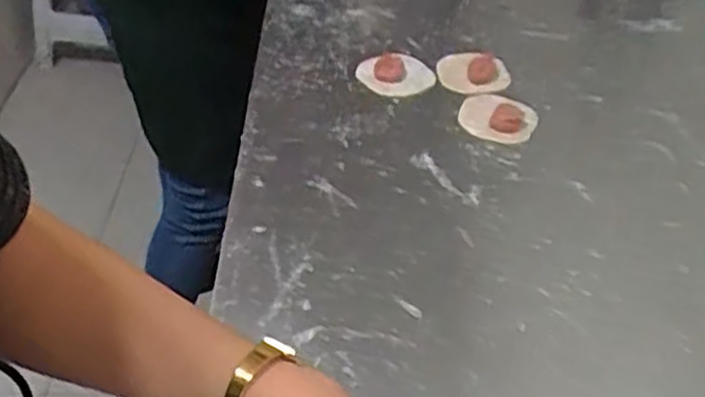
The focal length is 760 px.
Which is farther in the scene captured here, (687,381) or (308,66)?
(308,66)

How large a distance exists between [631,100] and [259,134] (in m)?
0.41

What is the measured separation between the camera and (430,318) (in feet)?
2.04

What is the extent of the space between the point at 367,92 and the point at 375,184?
165 millimetres

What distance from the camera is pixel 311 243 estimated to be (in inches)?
26.84

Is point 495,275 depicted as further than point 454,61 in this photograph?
No

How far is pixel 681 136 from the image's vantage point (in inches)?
31.54

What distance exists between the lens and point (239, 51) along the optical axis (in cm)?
110.6

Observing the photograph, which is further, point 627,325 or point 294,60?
point 294,60

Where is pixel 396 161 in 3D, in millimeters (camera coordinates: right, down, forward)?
(45, -38, 778)

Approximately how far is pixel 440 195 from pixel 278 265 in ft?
0.57

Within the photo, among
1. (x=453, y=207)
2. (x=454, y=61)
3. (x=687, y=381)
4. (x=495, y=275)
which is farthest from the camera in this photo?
(x=454, y=61)

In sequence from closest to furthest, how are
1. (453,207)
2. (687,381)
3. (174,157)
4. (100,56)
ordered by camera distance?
(687,381), (453,207), (174,157), (100,56)

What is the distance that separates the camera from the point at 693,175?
0.73m

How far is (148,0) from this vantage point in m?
1.18

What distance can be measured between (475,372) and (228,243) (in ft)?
0.82

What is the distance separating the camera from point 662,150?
30.61 inches

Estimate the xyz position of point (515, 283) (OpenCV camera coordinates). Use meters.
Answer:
(0.140, 0.073, 0.651)

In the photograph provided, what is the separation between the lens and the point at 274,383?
0.39m

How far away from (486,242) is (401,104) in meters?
0.23

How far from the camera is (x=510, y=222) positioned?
2.304 feet

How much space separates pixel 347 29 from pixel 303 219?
1.246 feet

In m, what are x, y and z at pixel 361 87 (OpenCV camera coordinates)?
(0.010, -0.130, 0.888)
